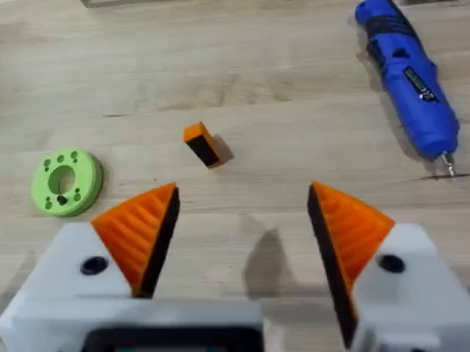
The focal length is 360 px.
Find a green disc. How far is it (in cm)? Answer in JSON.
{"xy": [66, 181], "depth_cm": 46.1}
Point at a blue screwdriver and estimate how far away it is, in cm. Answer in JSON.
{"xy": [407, 78], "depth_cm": 37.2}
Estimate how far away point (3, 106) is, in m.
0.53
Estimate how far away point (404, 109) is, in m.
0.37
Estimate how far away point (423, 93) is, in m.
0.36
